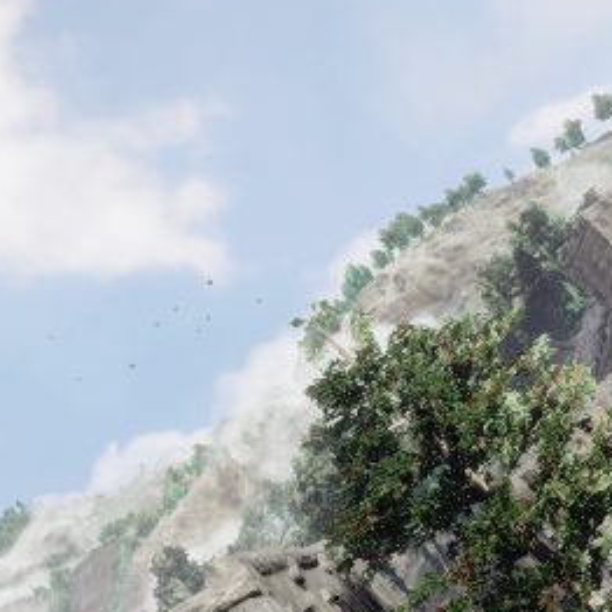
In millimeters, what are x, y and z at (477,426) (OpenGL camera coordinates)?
(2507, -1719, -10326)

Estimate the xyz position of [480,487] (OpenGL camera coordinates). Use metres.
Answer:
(2.69, -2.74, -10.94)

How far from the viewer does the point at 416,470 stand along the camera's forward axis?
10573 mm

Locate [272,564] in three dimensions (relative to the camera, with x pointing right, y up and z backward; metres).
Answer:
(-0.34, -3.45, -10.16)

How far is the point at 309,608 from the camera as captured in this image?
10.2 m

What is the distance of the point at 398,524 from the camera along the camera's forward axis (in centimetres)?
1080

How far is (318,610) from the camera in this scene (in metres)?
10.3

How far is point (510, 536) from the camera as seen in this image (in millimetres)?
9203

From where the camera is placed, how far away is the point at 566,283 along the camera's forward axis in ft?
187

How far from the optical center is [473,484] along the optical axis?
10981mm

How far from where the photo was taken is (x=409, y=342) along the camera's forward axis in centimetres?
1092

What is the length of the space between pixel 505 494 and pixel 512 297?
54318 millimetres

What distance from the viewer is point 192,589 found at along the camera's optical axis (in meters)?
64.5
